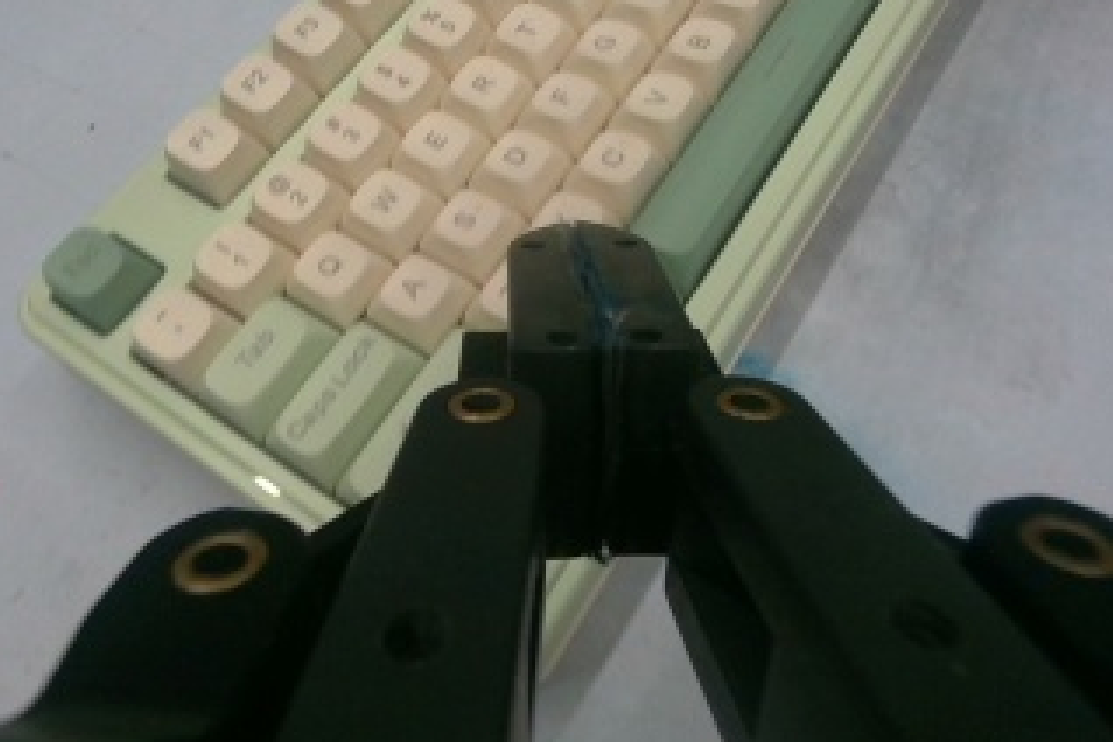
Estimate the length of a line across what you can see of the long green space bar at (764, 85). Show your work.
Real span: about 1.7 cm
Edge pixels: (740, 70), (805, 111)
Span in the image = sqrt((805 - 740)^2 + (111 - 70)^2) = 77 px
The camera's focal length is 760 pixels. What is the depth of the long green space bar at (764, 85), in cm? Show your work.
Distance from the camera = focal length * real span / span in the image = 760 * 1.7 / 77 = 16.8 cm
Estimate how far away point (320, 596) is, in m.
0.064
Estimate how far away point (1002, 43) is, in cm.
19.7
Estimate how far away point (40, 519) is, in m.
0.179
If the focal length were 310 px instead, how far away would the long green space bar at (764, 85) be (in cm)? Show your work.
Distance from the camera = focal length * real span / span in the image = 310 * 1.7 / 77 = 6.8 cm
